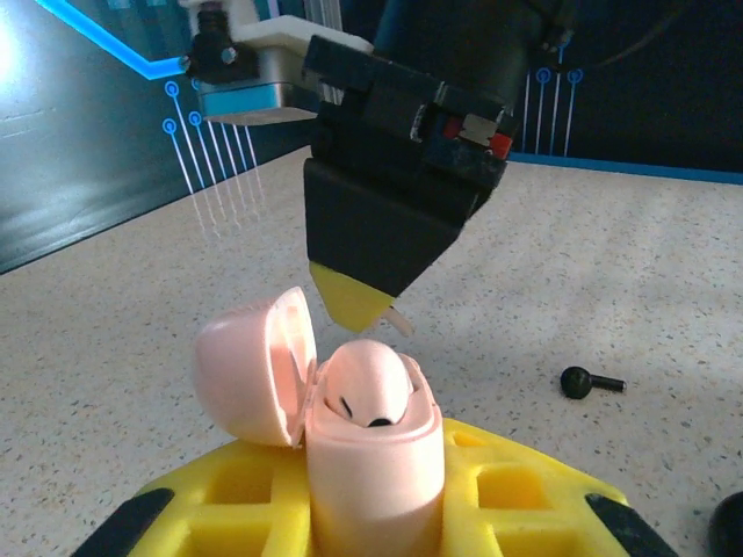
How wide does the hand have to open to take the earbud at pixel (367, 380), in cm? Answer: Roughly 1.3 centimetres.
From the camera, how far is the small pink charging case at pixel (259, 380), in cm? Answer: Somewhere near 5.9 centimetres.
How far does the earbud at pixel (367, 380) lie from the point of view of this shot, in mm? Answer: Looks like 64 millimetres.
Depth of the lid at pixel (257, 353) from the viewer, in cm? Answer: 5.9 centimetres or so.
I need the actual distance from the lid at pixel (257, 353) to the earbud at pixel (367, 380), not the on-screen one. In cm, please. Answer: Looks like 1.6 centimetres.
